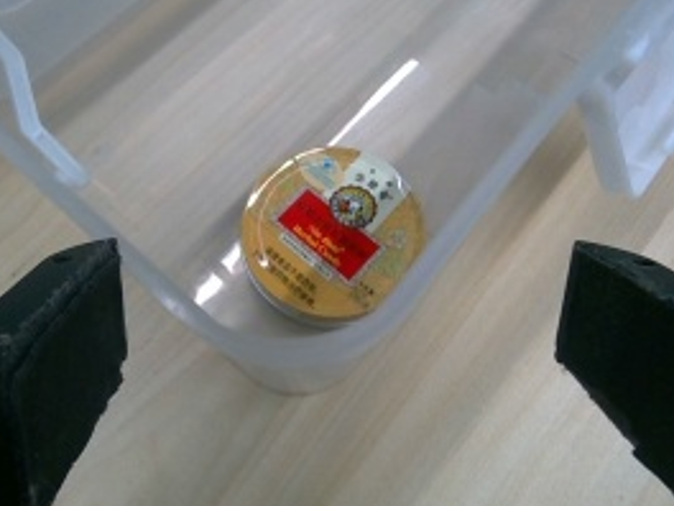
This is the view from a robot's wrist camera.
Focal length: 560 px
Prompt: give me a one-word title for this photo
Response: tin

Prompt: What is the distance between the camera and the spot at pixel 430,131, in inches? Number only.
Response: 10.2

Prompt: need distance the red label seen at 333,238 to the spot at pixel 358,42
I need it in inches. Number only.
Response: 4.8

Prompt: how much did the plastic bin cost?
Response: can't tell from the photo

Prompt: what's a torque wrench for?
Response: it tightens bolts or nuts to a specific torque so they're not too loose or too tight.

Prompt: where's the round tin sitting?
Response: it's inside a clear plastic container, near one end.

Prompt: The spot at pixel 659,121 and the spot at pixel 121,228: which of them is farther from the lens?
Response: spot at pixel 121,228

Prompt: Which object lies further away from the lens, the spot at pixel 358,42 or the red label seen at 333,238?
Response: spot at pixel 358,42

